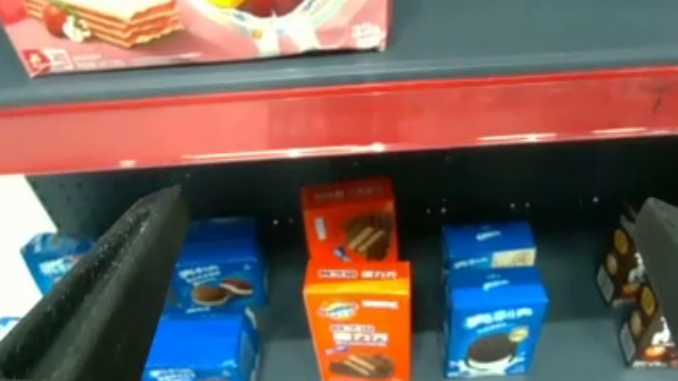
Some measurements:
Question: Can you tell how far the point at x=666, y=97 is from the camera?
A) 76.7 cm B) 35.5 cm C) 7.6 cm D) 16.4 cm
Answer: B

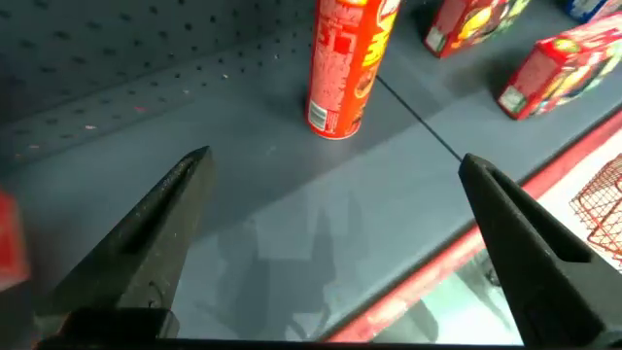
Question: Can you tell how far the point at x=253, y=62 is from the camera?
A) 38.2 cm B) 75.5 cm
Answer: A

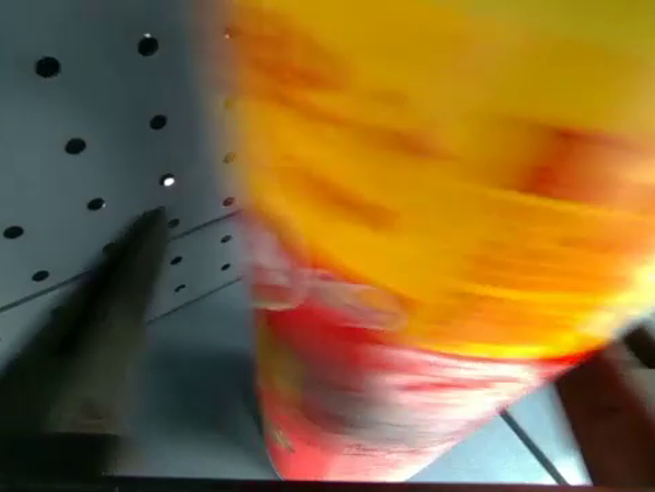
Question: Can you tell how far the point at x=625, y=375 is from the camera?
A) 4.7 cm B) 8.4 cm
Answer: B

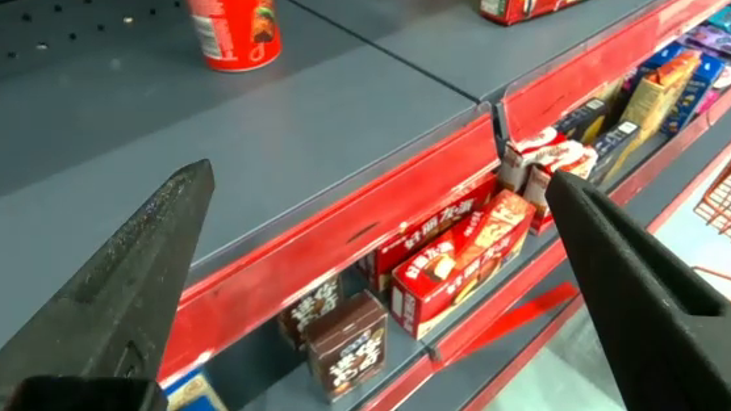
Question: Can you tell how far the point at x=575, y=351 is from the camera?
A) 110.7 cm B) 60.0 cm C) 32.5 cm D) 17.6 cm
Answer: A

